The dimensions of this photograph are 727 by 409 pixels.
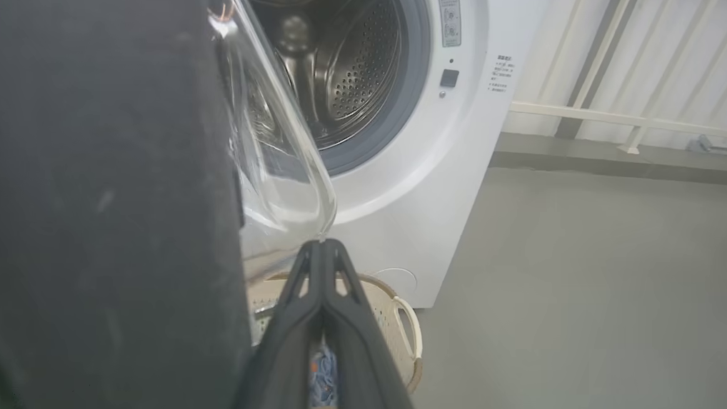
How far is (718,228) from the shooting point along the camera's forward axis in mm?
1284

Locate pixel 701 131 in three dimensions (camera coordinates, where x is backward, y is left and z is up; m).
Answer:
(-1.484, -1.350, 0.292)

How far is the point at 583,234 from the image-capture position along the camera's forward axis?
1.095 metres

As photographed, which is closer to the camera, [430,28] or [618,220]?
[430,28]

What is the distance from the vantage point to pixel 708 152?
5.306ft

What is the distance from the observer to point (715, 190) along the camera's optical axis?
1.618 meters

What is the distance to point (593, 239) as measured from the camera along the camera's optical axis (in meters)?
1.075

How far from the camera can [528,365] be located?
0.664 m

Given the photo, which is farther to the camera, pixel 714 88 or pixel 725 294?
pixel 714 88

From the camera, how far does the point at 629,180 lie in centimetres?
153.5

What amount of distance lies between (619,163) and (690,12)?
0.565 meters

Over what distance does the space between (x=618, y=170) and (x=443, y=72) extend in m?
1.384

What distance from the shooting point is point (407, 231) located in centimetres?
58.8

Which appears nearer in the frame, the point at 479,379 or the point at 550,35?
the point at 479,379

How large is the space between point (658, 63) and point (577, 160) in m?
0.433

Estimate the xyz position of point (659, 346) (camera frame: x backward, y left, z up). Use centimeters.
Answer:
(-75.5, -58.7, -28.3)

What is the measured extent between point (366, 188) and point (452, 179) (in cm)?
12.8

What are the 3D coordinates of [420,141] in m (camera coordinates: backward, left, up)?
(-0.517, -0.081, 0.090)

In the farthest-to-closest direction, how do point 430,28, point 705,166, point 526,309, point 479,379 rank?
point 705,166 > point 526,309 > point 479,379 > point 430,28

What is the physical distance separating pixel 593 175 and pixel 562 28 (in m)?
0.596

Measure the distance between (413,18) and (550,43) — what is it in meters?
1.204

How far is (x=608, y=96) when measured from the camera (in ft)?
4.728

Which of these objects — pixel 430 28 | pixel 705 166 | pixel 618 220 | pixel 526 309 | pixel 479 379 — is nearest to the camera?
pixel 430 28
